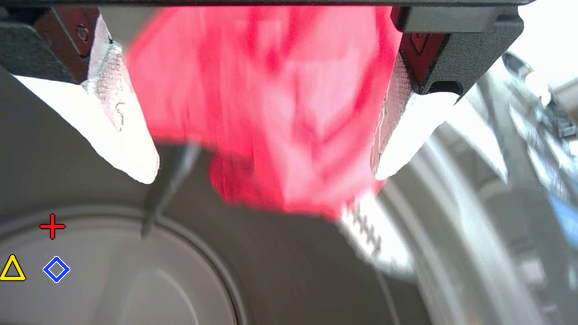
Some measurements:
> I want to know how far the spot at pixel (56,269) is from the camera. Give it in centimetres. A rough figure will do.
60 cm
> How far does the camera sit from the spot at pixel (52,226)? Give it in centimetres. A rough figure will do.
62 cm
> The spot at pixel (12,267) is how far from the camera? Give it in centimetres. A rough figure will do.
56 cm
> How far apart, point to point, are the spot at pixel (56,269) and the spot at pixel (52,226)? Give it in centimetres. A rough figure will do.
9 cm
